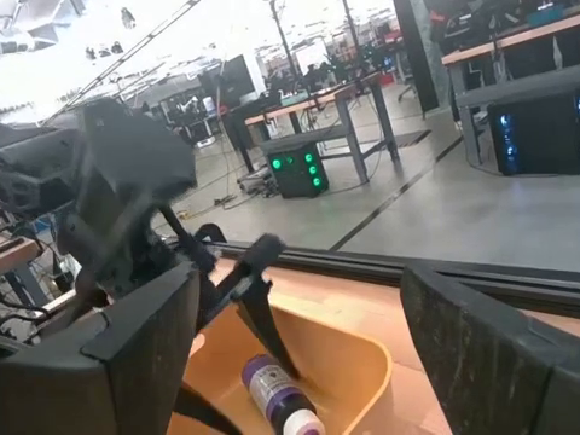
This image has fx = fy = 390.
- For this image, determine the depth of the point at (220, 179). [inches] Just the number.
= 187.5
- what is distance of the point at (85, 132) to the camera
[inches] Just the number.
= 9.0
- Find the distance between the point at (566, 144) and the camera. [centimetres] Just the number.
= 242.7
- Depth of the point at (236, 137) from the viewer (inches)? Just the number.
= 174.4
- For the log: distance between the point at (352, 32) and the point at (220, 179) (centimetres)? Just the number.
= 220.3
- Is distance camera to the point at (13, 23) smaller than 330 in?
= yes
